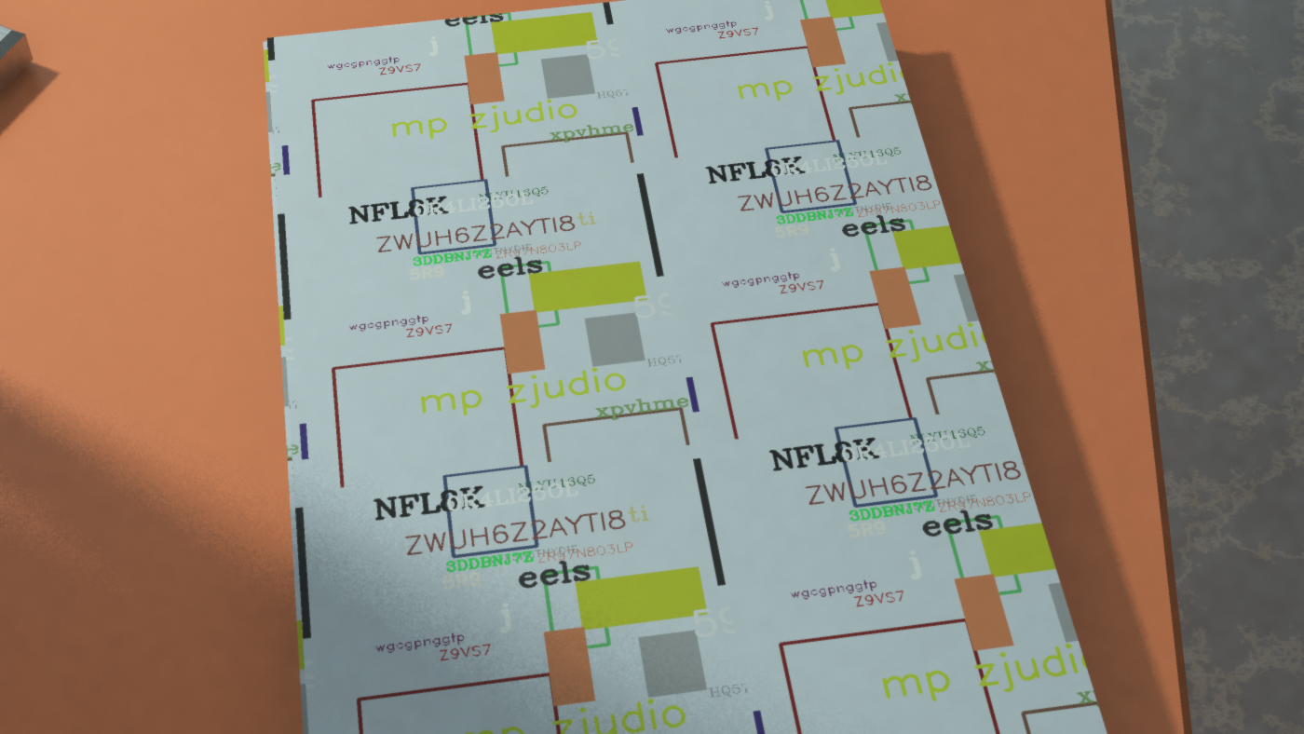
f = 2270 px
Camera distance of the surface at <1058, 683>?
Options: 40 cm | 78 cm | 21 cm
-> 40 cm
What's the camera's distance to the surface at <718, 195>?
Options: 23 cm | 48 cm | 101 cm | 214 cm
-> 48 cm
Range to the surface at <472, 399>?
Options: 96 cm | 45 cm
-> 45 cm
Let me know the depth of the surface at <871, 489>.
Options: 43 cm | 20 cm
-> 43 cm
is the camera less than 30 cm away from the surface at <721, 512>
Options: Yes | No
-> No
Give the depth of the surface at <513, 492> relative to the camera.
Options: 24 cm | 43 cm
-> 43 cm
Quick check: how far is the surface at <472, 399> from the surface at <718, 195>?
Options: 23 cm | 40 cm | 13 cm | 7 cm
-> 7 cm
